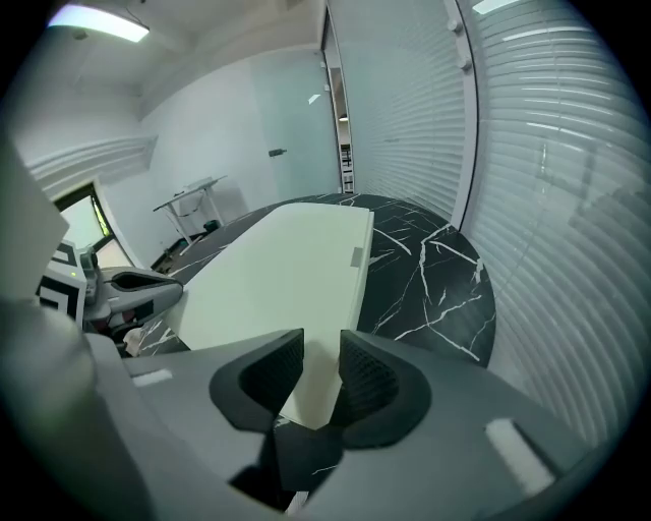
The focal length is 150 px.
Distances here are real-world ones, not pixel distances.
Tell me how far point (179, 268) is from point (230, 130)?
7.016 feet

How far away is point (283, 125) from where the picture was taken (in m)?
1.495

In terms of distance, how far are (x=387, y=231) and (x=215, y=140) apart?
2481 millimetres

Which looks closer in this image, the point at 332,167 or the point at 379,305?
the point at 379,305

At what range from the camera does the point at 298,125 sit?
1524 mm

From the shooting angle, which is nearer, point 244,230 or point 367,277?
point 367,277

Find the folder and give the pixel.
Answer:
(295, 274)

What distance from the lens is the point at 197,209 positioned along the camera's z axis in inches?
82.81

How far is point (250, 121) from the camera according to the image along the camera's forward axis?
1.452 m

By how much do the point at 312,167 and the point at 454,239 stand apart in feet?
6.427

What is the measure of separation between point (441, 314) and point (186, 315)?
30.4cm

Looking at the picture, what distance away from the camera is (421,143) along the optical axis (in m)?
0.373

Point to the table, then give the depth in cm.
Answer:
[438, 274], 20.5 cm

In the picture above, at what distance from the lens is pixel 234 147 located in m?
1.618

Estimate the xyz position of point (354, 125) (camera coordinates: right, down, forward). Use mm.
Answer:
(229, -901, 882)

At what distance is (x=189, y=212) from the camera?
2.099 m

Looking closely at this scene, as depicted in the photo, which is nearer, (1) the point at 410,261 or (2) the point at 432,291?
(2) the point at 432,291

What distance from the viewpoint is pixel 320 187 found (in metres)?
2.009

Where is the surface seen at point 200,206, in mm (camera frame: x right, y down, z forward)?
(-1997, -790, 2089)
